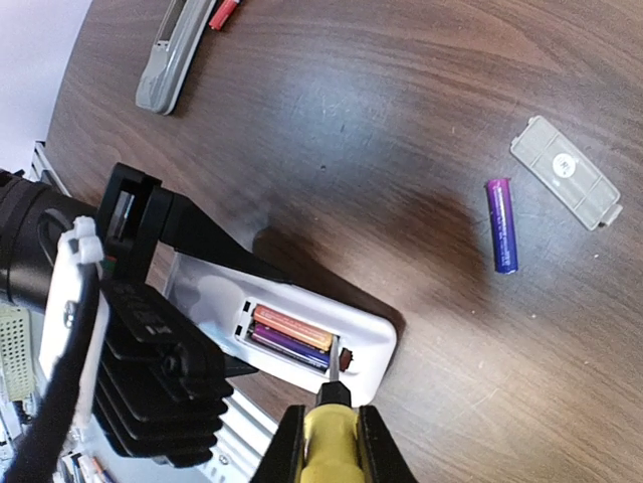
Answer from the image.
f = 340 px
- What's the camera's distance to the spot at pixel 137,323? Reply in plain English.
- Approximately 2.6 inches.
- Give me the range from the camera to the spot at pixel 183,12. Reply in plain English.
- About 8.4 inches.
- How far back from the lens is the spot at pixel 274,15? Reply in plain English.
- Around 7.9 inches.
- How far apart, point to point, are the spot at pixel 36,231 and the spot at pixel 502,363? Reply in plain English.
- Around 8.6 inches.
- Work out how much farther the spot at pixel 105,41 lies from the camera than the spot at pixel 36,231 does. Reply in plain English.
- The spot at pixel 105,41 is 8.7 inches farther back.
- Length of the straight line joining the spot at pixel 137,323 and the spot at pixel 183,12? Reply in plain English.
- About 10.2 inches, straight-line.
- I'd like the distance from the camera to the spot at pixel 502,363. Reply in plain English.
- About 5.8 inches from the camera.
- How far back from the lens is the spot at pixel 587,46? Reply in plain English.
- Somewhere near 4.6 inches.
